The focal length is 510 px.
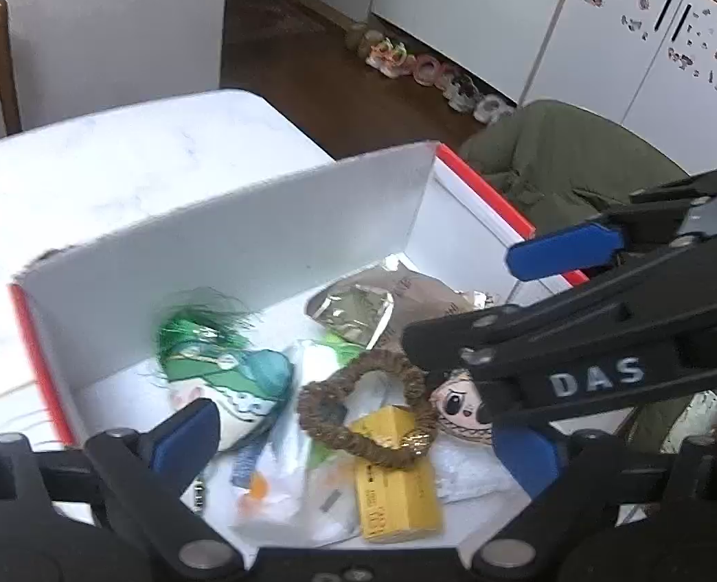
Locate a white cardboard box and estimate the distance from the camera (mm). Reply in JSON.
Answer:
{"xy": [233, 246], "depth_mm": 293}

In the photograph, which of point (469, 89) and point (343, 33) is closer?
point (469, 89)

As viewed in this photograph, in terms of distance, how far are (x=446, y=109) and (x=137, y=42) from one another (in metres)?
1.461

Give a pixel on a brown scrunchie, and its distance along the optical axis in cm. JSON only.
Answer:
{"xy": [364, 410], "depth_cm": 28.2}

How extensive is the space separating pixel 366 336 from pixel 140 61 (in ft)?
3.743

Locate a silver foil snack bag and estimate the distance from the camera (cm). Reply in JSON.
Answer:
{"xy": [364, 300], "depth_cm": 30.9}

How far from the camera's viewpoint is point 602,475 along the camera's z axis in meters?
0.082

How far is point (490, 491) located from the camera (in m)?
0.285

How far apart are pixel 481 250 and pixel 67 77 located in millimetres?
1120

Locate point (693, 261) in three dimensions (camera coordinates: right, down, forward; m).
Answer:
(0.081, -0.007, 0.105)

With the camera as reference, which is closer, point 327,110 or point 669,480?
point 669,480

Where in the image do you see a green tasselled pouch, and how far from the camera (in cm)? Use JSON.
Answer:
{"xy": [226, 369], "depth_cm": 26.7}

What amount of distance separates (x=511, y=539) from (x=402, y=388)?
0.736 feet

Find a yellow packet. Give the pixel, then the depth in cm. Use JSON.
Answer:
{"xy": [395, 479], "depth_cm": 25.3}

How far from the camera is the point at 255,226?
0.293m

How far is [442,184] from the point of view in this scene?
1.144 ft

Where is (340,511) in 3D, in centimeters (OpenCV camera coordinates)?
(-1.0, 11.8, 25.7)

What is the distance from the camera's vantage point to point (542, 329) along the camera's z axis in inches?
4.90

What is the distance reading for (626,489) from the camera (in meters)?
0.083

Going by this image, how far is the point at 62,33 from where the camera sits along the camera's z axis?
908 mm

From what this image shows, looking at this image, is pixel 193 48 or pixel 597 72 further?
pixel 597 72

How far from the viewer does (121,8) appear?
0.959m
